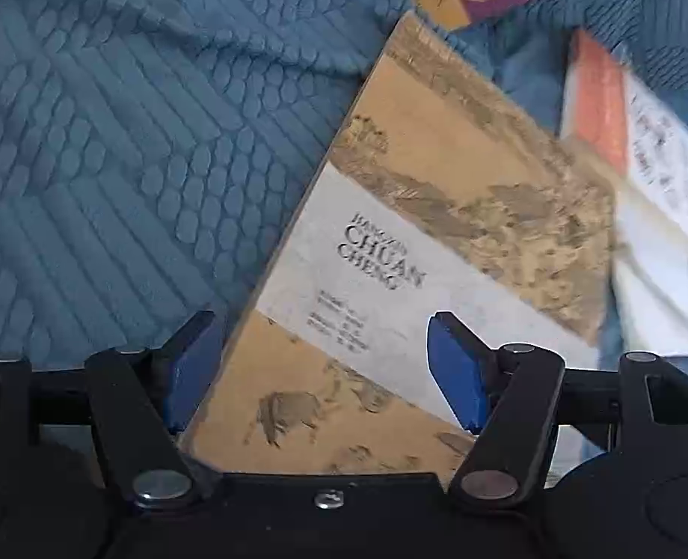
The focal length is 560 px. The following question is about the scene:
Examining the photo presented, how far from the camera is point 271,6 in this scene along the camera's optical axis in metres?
0.214

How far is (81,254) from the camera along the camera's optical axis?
0.161 meters

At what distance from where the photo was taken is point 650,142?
1.143ft

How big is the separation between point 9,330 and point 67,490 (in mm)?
113

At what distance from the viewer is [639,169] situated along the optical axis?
1.071 feet

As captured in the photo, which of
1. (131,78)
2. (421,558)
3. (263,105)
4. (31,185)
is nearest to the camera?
(421,558)

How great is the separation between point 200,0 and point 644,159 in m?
0.297

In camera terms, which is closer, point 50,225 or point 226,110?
point 50,225

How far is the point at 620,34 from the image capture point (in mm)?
416

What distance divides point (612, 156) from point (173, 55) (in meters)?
0.265

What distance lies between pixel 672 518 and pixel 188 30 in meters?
0.203

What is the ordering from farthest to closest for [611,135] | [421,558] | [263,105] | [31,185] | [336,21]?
[611,135], [336,21], [263,105], [31,185], [421,558]

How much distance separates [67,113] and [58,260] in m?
0.048

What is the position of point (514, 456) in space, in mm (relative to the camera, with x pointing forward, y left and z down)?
(70, -22, 24)

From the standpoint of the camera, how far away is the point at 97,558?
0.051 metres

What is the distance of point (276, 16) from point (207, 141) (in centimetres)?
6.9

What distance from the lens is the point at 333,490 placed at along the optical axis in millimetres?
66

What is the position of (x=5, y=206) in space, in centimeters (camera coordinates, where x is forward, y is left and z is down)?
(15.0, 10.4, -1.9)

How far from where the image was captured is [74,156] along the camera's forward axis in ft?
0.528

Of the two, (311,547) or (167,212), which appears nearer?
(311,547)

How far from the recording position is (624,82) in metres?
0.371

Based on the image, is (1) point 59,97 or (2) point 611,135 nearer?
(1) point 59,97

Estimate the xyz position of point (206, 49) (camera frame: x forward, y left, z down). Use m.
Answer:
(0.195, 0.052, -0.086)
